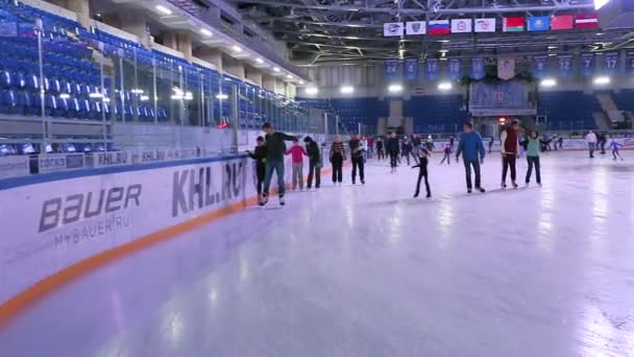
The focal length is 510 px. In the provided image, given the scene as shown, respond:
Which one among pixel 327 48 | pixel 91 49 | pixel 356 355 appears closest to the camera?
pixel 356 355

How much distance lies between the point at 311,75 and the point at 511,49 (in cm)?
1630

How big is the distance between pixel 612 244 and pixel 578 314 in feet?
8.46

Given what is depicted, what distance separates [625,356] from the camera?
2.76m

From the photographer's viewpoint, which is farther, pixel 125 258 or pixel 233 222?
pixel 233 222

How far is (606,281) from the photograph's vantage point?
416 cm

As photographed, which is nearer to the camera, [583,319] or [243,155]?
[583,319]

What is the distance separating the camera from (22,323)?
11.4 feet

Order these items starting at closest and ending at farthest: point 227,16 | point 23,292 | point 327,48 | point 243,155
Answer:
point 23,292 < point 243,155 < point 227,16 < point 327,48

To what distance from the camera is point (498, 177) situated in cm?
1488

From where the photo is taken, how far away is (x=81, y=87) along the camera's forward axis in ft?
23.5

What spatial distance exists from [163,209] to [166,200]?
6.4 inches

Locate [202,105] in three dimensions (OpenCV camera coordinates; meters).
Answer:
(-2.00, -1.27, 8.98)

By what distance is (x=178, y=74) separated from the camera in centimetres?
826

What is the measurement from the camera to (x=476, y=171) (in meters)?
10.9

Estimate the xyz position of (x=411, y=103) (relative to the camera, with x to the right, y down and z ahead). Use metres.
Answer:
(8.04, -6.36, 43.66)

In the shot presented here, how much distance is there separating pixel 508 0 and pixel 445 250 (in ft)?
88.1

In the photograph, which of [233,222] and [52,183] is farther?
[233,222]

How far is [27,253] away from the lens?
4082 millimetres

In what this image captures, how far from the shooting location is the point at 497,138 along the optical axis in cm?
3825

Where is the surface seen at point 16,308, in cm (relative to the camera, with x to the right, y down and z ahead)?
(-222, 96, 379)

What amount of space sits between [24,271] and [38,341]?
110 centimetres

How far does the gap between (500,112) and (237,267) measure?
39.9 meters
